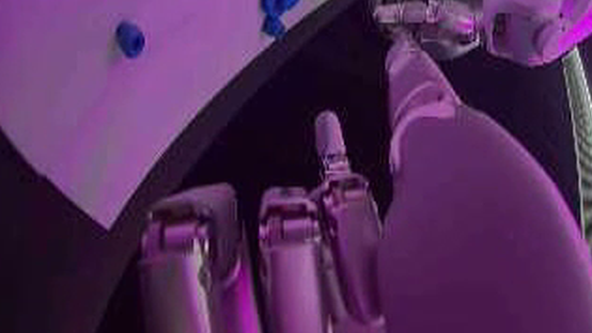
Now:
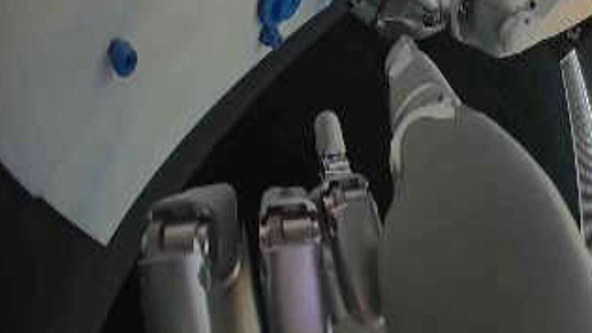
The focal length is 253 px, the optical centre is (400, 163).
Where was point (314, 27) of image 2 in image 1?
[316, 19]
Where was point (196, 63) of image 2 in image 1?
[200, 49]
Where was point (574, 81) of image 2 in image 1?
[576, 79]
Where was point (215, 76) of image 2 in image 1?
[218, 63]
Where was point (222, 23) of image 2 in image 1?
[227, 10]
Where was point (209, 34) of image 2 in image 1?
[214, 21]
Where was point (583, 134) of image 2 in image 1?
[585, 133]
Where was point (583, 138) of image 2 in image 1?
[585, 137]
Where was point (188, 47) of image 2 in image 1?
[193, 33]
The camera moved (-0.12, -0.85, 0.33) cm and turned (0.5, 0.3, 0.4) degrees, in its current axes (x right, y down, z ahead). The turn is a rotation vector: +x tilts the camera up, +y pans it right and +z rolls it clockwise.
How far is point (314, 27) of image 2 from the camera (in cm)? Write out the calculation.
Match in image 1: (316, 19)
Lens distortion: too large to triangulate
Depth by eye ≈ 40.2 cm
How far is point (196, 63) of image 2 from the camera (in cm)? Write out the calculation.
Match in image 1: (200, 49)
Lens distortion: too large to triangulate
Depth by eye ≈ 16.3 cm
